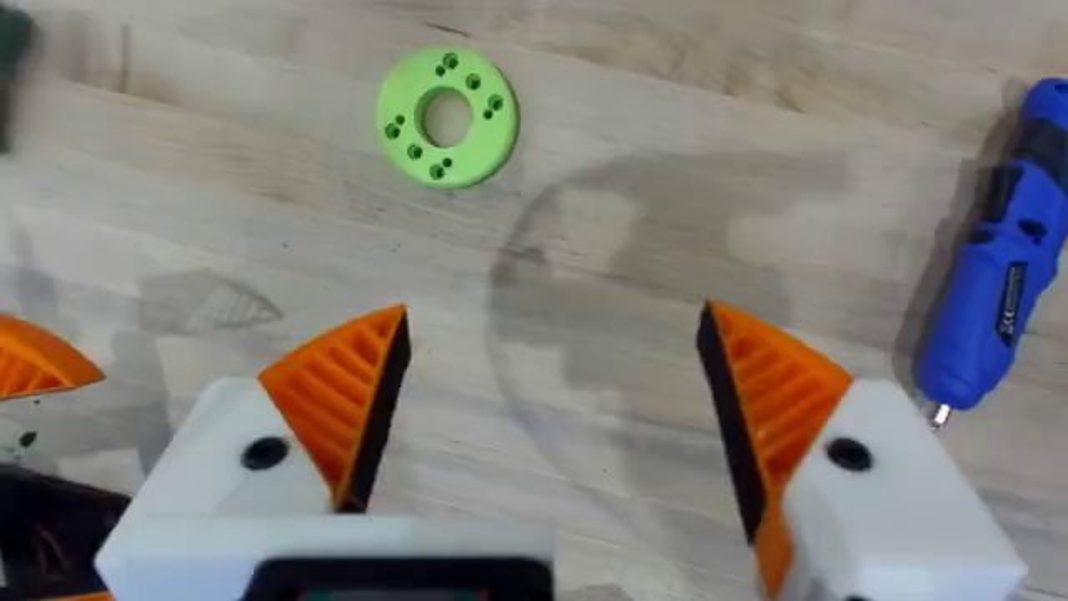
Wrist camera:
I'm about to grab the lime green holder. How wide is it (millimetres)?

around 89 mm

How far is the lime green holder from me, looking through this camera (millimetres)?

around 386 mm

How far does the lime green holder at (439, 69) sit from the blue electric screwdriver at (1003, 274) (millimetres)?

around 364 mm

